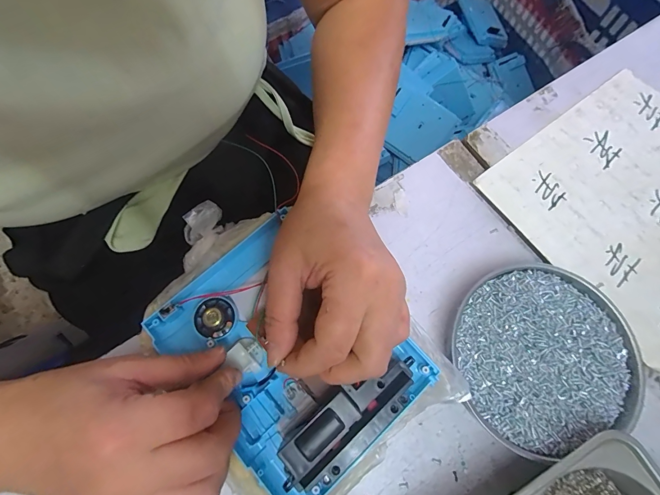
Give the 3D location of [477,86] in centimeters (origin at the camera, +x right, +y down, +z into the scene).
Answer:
(37.7, -41.3, 88.8)

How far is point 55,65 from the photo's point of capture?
159 mm

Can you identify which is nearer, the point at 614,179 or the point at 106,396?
the point at 106,396

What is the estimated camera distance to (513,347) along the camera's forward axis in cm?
26.5

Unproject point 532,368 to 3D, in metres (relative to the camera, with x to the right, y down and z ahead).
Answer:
(0.152, 0.091, 0.260)

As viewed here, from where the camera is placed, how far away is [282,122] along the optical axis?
1.298 feet

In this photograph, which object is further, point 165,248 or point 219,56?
point 165,248

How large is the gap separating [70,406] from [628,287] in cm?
39.3

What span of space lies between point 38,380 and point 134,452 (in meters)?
0.071

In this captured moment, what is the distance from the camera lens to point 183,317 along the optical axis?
0.249m

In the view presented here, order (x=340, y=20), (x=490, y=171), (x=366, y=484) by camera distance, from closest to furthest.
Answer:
1. (x=366, y=484)
2. (x=340, y=20)
3. (x=490, y=171)

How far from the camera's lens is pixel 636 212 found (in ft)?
1.023

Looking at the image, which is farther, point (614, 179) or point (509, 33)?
point (509, 33)

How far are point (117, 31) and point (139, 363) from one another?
0.578 ft

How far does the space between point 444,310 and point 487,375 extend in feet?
0.186

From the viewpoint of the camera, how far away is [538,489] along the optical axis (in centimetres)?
23.1

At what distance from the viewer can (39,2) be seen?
146 mm

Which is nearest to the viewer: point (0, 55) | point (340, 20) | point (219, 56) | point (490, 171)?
point (0, 55)

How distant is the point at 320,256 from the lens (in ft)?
0.627

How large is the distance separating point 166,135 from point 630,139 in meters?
0.412

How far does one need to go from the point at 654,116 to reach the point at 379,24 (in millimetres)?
291

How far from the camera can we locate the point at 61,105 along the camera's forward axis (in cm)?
16.7

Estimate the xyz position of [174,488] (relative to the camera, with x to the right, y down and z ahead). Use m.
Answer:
(-0.077, 0.119, 0.169)
